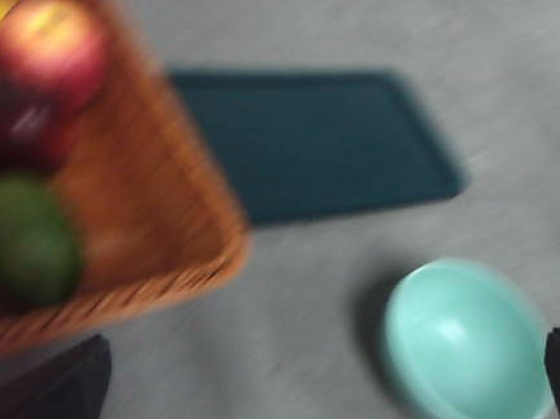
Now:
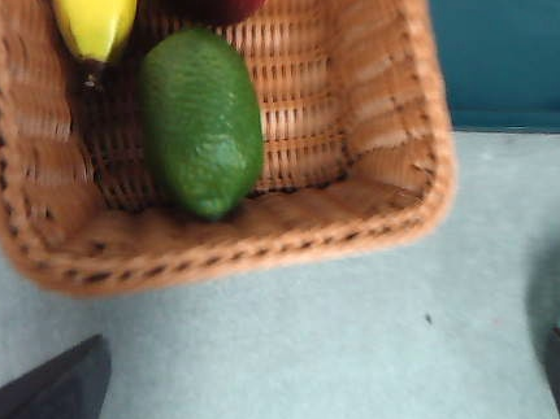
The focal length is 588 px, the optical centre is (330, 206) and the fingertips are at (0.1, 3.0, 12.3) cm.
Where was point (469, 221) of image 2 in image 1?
[288, 291]
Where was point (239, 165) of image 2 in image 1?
[64, 258]
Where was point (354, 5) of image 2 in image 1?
[140, 151]
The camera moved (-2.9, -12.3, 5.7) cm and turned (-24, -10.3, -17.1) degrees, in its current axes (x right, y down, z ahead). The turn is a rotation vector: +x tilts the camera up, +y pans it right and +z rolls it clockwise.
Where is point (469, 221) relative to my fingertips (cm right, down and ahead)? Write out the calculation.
Same point in image 1: (288, 291)
Lens distortion: small
With the camera's turn undone = (288, 291) rotated by (24, 10.3, 17.1) degrees = (408, 42)
Shift in y = 42 − 221 = -179 px
Pixels from centre = 42 − 206 = -164 px
Depth = (focal length × move down − pixels from centre × move ahead) / shift = (588 × (-12.3) − (-164) × 5.7) / (-179) = (-7232.4 − (-934.8)) / (-179) = -6297.6 / (-179) = 35.2 cm
Right of the camera = (x − centre x) × depth / focal length = (469 − 330) × 35.2 / 588 = 8.3 cm
Down from the camera = (y − centre y) × depth / focal length = (221 − 206) × 35.2 / 588 = 0.9 cm
From the fingertips = (right, down, depth) − fingertips = (8.3, 0.9, 35.2) − (0.1, 3.0, 12.3) = (8.2, -2.1, 22.9) cm
If I closed now, would that point be between the fingertips? no
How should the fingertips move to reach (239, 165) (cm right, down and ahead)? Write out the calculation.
Same point in image 1: (64, 258)
Lens distortion: small
With the camera's turn undone = (64, 258) rotated by (24, 10.3, 17.1) degrees = (202, -57)
Shift in y = -57 − 165 = -222 px
Pixels from centre = -57 − 206 = -263 px
Depth = (focal length × move down − pixels from centre × move ahead) / shift = (588 × (-12.3) − (-263) × 5.7) / (-222) = (-7232.4 − (-1499.1)) / (-222) = -5733.3 / (-222) = 25.8 cm
Right of the camera = (x − centre x) × depth / focal length = (239 − 330) × 25.8 / 588 = -4.0 cm
Down from the camera = (y − centre y) × depth / focal length = (165 − 206) × 25.8 / 588 = -1.8 cm
From the fingertips = (right, down, depth) − fingertips = (-4.0, -1.8, 25.8) − (0.1, 3.0, 12.3) = (-4.1, -4.8, 13.5) cm
If I closed now, would that point be between the fingertips? no
